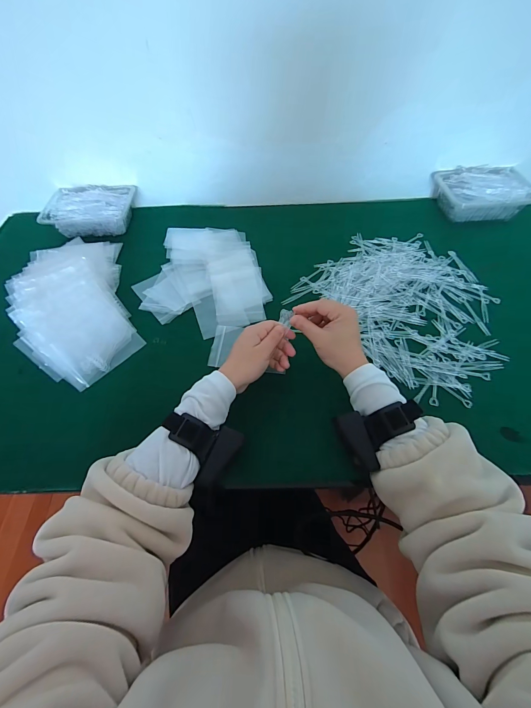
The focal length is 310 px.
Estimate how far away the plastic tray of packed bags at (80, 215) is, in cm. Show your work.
Edges: (37, 216), (130, 216)
Physical size ≈ 20.2 cm
Size in pixels = 130 − 37 = 93 px
Distance from the camera = focal length × physical size / size in pixels = 310 × 20.2 / 93 = 67.3 cm
